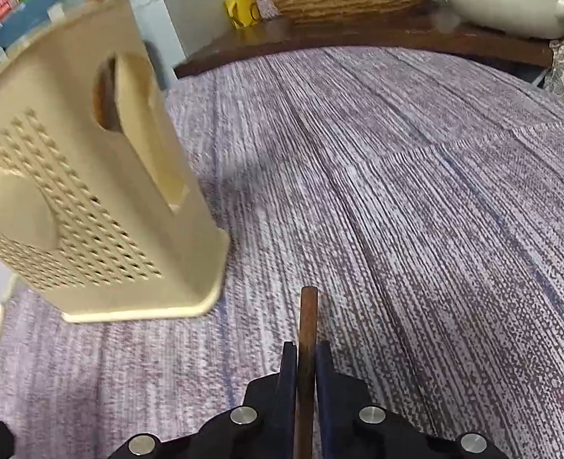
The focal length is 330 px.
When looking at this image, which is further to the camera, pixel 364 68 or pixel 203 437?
pixel 364 68

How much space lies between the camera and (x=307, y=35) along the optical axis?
566 millimetres

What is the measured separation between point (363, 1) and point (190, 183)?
56.3 cm

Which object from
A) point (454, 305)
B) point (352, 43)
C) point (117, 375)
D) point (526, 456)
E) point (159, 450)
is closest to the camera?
point (159, 450)

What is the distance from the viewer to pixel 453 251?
15.8cm

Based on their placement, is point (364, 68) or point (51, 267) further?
point (364, 68)

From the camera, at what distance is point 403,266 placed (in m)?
0.16

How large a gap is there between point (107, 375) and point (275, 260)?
121 mm

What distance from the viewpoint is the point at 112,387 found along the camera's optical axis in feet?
0.50

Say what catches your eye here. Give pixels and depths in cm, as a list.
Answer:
- purple striped cloth [491, 243]: 15.5 cm

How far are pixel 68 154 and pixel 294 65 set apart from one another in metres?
0.39

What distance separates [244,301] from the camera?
0.564 feet

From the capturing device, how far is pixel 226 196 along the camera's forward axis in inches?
9.40

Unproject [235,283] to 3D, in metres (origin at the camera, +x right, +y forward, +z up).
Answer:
(-0.026, 0.182, -0.030)

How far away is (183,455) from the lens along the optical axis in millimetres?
62

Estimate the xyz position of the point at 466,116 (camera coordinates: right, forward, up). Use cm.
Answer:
(15.9, 24.7, 10.5)

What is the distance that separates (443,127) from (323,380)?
23.2cm

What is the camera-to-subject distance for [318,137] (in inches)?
10.43
